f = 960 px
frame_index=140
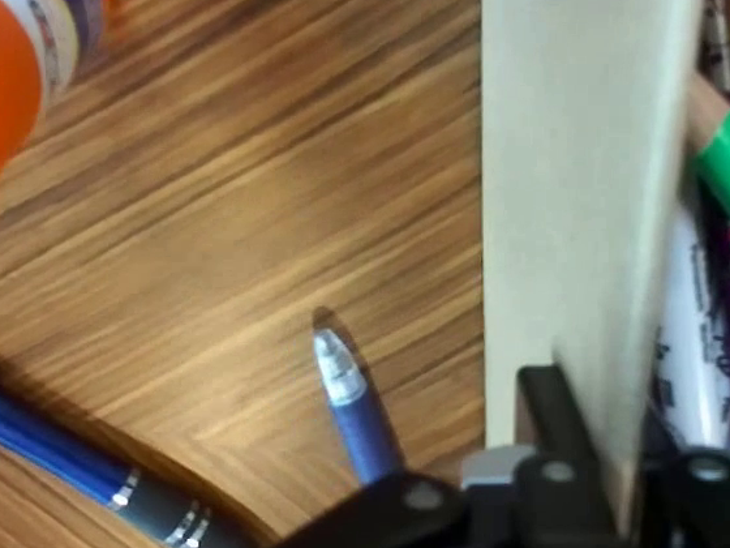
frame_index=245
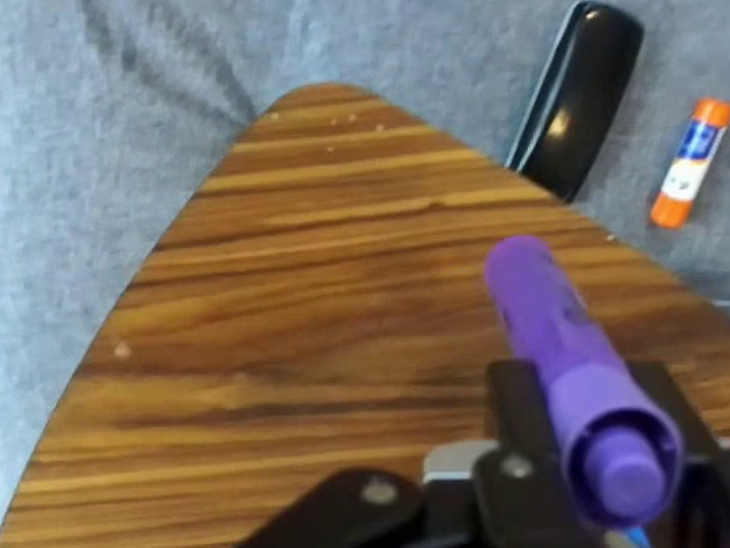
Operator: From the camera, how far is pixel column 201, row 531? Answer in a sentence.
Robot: It's roughly 27.7 cm from the lens.
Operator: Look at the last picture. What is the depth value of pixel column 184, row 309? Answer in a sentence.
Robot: It's 26.8 cm away.
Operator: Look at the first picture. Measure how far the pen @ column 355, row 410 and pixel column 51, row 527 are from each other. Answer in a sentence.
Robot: I get 8.3 cm.
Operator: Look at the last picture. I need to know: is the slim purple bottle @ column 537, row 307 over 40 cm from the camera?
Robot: no
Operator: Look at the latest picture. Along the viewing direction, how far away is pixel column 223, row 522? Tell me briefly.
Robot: Approximately 27.8 cm.
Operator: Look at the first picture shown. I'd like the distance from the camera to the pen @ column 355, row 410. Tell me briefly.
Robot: About 23.3 cm.
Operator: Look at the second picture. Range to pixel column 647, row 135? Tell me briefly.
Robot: About 76.2 cm.
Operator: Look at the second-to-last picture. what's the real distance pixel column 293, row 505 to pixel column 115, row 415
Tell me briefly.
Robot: Looks like 5.2 cm.
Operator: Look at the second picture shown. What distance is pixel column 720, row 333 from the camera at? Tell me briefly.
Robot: 29.2 cm or so.
